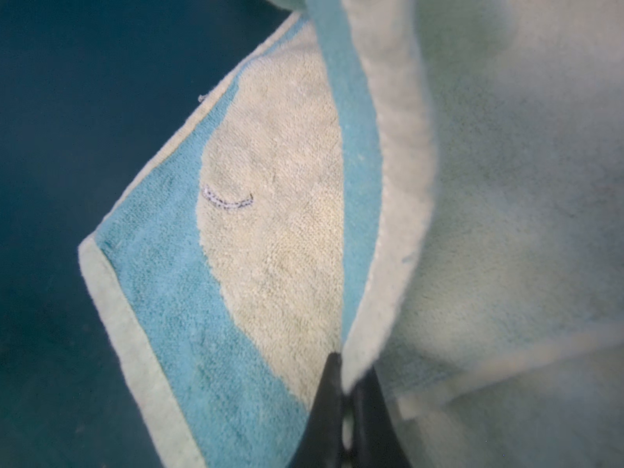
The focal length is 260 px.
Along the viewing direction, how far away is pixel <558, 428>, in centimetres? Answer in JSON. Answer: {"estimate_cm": 7.9}
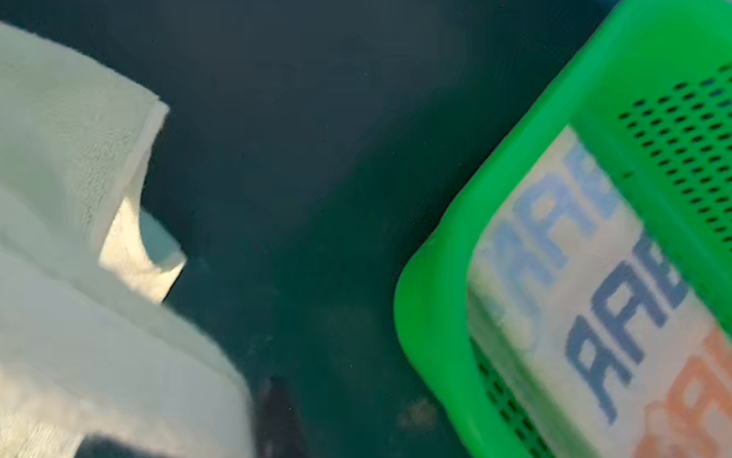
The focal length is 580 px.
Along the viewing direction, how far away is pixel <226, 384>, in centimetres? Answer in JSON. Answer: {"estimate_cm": 7.1}
